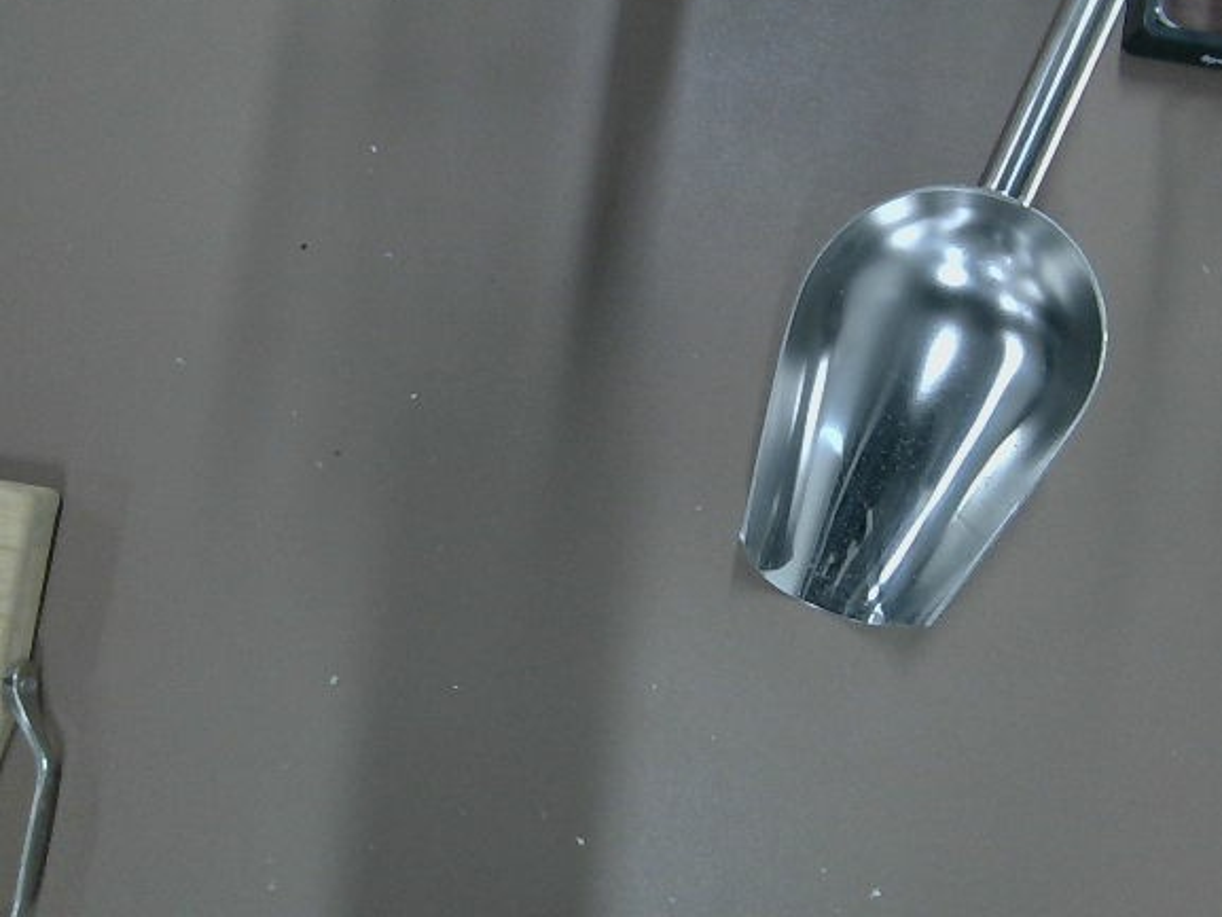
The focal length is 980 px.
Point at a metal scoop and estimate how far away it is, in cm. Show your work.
Pixel: (939, 367)
Edge pixels: (884, 203), (1104, 346)
Size in pixels = sqrt((1104 - 884)**2 + (346 - 203)**2) = 262 px
Real size ~ 8.2 cm
Distance from the camera = focal length * real size / size in pixels = 980 * 8.2 / 262 = 30.7 cm
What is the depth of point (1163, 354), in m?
0.349
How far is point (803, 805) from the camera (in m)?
0.342
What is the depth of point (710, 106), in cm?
35.8
